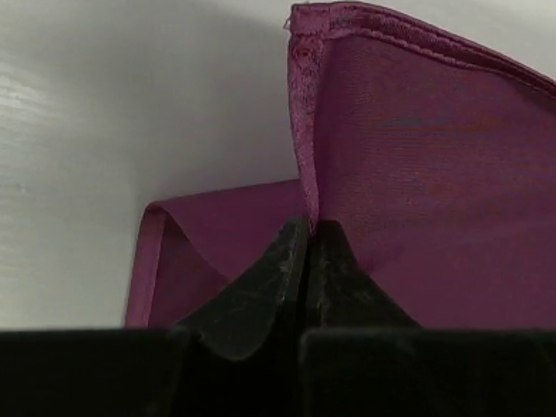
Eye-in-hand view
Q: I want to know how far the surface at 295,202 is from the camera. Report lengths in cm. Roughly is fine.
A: Approx. 21 centimeters
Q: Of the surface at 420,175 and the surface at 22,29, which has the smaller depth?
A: The surface at 22,29
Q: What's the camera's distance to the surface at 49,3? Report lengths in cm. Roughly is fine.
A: Approx. 18 centimeters
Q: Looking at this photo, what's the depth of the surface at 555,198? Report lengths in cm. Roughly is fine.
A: Approx. 23 centimeters
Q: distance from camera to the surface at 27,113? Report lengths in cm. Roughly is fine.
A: Approx. 18 centimeters
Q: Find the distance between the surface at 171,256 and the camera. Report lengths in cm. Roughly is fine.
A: Approx. 20 centimeters
